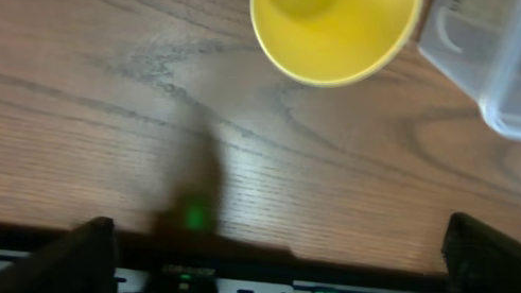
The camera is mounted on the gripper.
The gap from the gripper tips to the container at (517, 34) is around 13.6 centimeters.
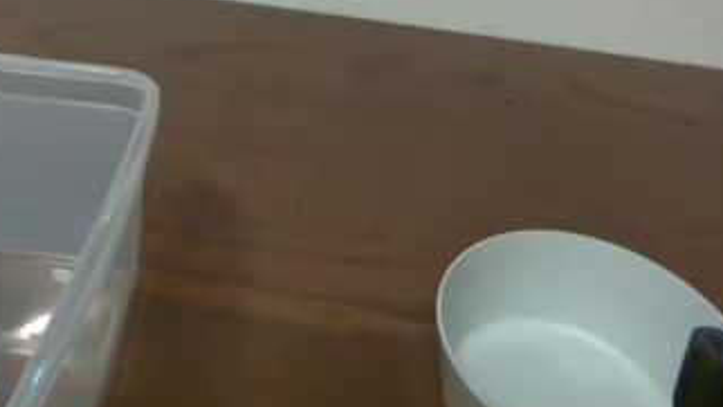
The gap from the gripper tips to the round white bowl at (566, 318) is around 26.8 centimeters.
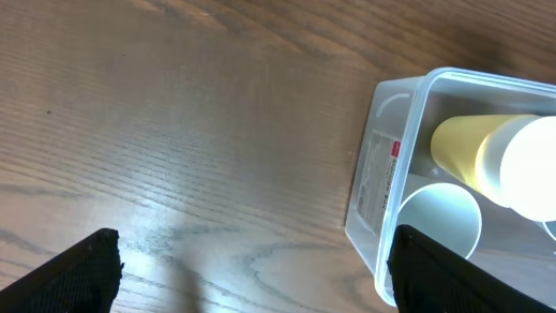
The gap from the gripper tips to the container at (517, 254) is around 43.4 centimeters.
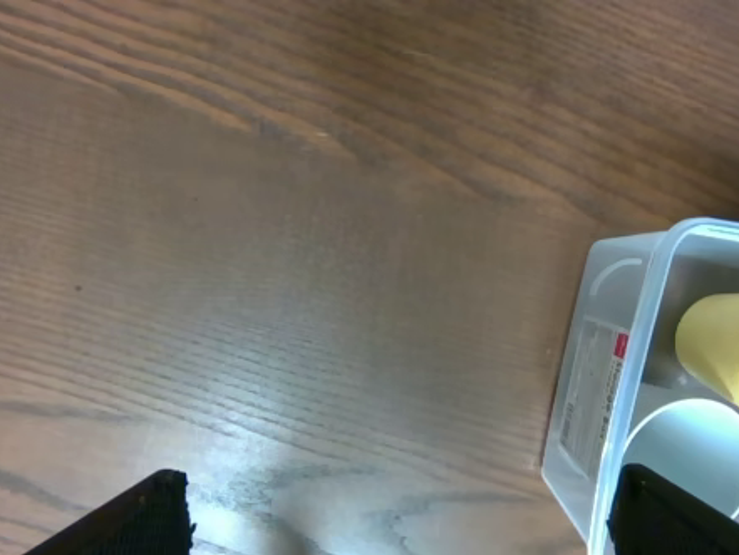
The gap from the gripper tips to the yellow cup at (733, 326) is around 26.7 centimeters.
